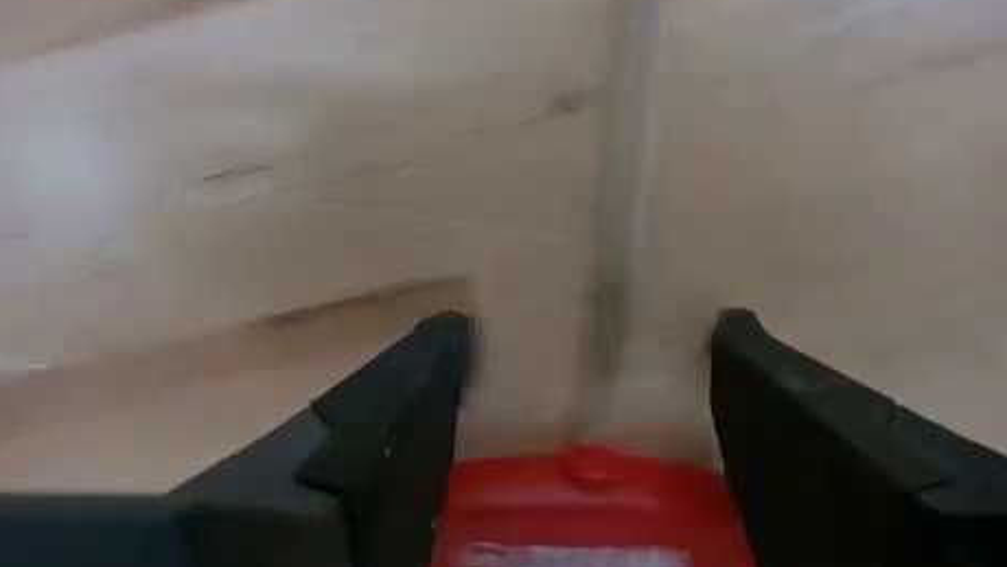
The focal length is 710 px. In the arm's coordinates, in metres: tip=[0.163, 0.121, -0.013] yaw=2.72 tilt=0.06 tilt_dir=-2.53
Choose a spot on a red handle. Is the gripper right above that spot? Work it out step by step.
Red handle: at (585, 526)
Going straight down, the gripper lands at: (588, 350)
Error right in the image ≈ -0.001 m
Error up in the image ≈ -0.022 m
Image right, in the arm's axes = (cos(yaw), sin(yaw)) = (cos(2.72), sin(2.72)) = (-0.912, 0.409)
Image up, in the arm's axes = (-sin(yaw), cos(yaw)) = (-0.409, -0.912)
Move = error right · image right + error up · image up = -0.001 · (-0.912, 0.409) + (-0.022) · (-0.409, -0.912) = (0.010, 0.020) m
Goal = tip + move = (0.163, 0.121) + (0.010, 0.020) = (0.173, 0.141) m
Length of the move = √(0.010² + 0.020²) = 0.022 m
Lined up (within 0.02 m)? 0.022 ≥ 0.02, so no
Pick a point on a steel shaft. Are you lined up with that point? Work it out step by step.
Steel shaft: at (622, 156)
Going straight down, the gripper lands at: (588, 350)
Error right in the image ≈ 0.003 m
Error up in the image ≈ 0.032 m
Image right, in the arm's axes = (cos(yaw), sin(yaw)) = (cos(2.72), sin(2.72)) = (-0.912, 0.409)
Image up, in the arm's axes = (-sin(yaw), cos(yaw)) = (-0.409, -0.912)
Move = error right · image right + error up · image up = 0.003 · (-0.912, 0.409) + 0.032 · (-0.409, -0.912) = (-0.016, -0.028) m
Goal = tip + move = (0.163, 0.121) + (-0.016, -0.028) = (0.147, 0.093) m
Length of the move = √((-0.016)² + (-0.028)²) = 0.032 m
Lined up (within 0.02 m)? 0.032 ≥ 0.02, so no
